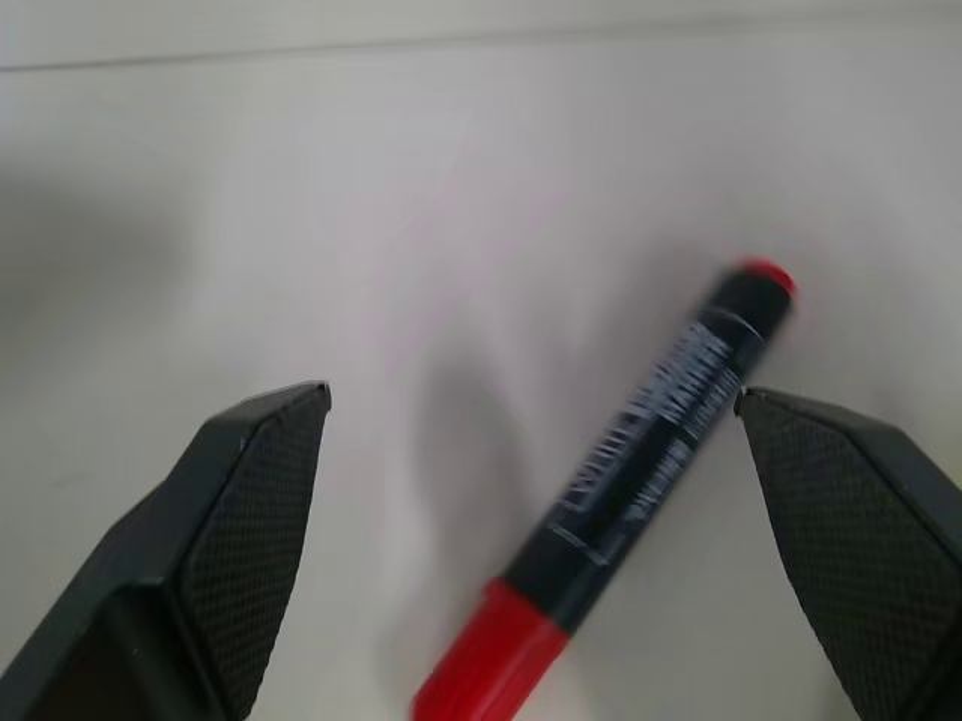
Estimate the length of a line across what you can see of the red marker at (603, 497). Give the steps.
Actual size ≈ 1.7 cm
Opposite edges: (575, 478), (645, 527)
Size in the image = √((645 − 575)² + (527 − 478)²) = 85 px
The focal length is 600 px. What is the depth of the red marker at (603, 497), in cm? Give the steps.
Distance from the camera = focal length × actual size / size in the image = 600 × 1.7 / 85 = 12.0 cm
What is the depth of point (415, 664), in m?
0.121
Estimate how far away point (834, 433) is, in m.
0.075
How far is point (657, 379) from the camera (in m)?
0.130
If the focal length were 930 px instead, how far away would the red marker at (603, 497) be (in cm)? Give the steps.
Distance from the camera = focal length × actual size / size in the image = 930 × 1.7 / 85 = 18.6 cm
